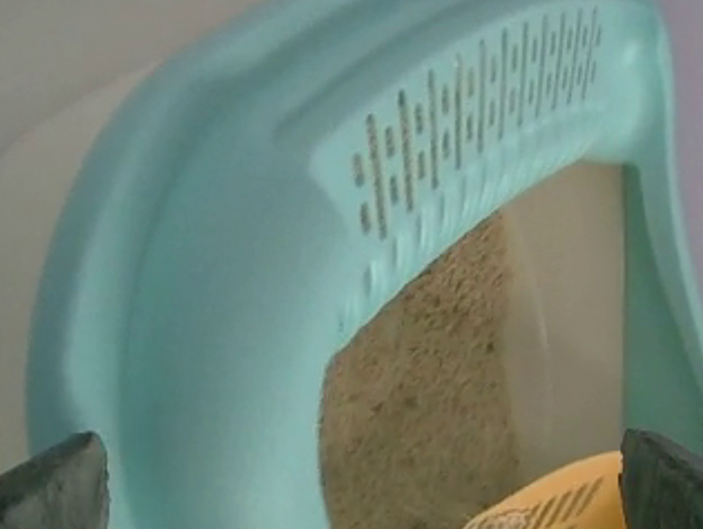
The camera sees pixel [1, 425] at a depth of 9.6 inches.
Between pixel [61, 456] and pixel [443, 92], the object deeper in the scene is pixel [443, 92].
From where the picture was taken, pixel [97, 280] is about 6.2 inches away.
